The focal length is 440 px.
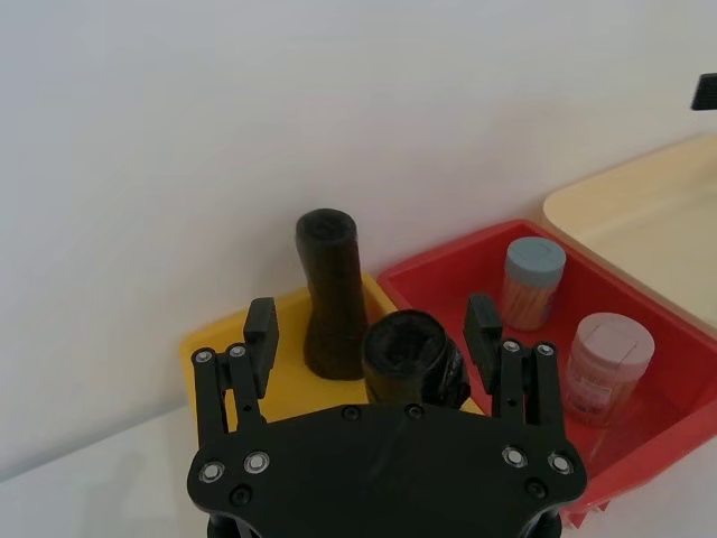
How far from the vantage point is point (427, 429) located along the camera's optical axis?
110 mm

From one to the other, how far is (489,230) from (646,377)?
0.192m

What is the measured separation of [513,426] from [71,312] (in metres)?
0.313

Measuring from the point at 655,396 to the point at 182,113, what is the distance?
41.8 centimetres

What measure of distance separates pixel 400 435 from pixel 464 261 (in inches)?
14.15

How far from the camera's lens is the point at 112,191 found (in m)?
0.279

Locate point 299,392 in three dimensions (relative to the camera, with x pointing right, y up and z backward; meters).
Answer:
(-0.052, -0.110, -0.396)

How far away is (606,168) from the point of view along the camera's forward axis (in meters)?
0.505

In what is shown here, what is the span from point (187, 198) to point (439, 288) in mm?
261

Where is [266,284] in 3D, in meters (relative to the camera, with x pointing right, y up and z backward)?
(-0.079, -0.012, -0.380)

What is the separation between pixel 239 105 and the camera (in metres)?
0.291

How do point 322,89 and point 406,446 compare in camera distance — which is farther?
point 322,89

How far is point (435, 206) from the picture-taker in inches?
16.57

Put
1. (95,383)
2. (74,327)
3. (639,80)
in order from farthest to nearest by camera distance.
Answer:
1. (639,80)
2. (95,383)
3. (74,327)

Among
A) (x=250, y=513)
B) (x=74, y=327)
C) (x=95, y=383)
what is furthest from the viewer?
(x=95, y=383)

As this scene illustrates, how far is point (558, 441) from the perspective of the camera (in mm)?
107

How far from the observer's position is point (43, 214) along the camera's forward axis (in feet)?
0.872

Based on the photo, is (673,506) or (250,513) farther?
(673,506)

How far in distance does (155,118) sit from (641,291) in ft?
1.265

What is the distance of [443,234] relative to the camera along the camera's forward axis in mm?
446

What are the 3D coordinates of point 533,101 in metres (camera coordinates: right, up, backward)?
(0.164, 0.157, -0.406)

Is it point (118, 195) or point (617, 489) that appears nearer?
point (617, 489)

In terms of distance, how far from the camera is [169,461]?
0.362 metres
